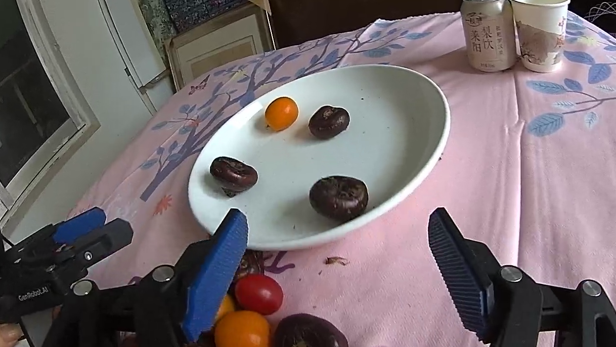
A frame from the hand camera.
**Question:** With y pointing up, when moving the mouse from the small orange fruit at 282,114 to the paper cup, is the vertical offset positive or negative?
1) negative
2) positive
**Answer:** 2

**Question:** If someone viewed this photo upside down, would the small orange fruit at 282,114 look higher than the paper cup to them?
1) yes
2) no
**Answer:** 1

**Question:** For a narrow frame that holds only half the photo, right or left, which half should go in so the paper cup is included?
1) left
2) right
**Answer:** 2

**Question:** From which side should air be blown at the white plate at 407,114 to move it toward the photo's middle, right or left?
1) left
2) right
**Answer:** 2

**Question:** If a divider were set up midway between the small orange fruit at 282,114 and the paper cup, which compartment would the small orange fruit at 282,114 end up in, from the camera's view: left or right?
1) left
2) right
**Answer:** 1

